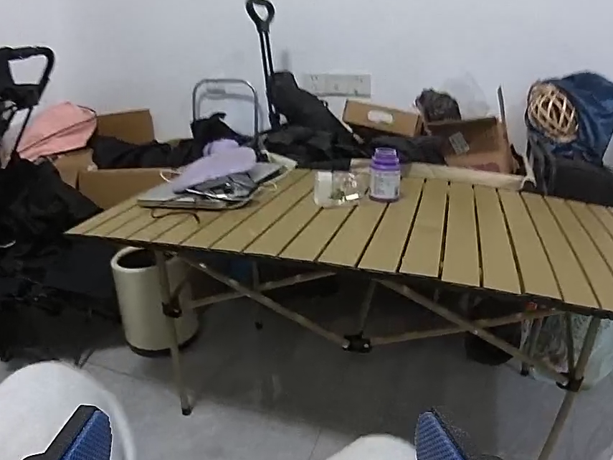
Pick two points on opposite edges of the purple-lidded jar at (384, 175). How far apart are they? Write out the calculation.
True size ≈ 11.0 cm
Endpoints: (384, 202), (386, 147)
Apparent size = √((386 - 384)² + (202 - 147)²) = 55 px
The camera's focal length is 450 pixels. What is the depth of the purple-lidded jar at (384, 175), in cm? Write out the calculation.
Depth = focal length · true size / apparent size = 450 · 11.0 / 55 = 90.0 cm
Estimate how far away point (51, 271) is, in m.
1.150
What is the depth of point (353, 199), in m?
0.854
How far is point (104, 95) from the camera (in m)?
1.904
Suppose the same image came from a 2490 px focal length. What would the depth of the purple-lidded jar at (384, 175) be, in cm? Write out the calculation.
Depth = focal length · true size / apparent size = 2490 · 11.0 / 55 = 498.0 cm
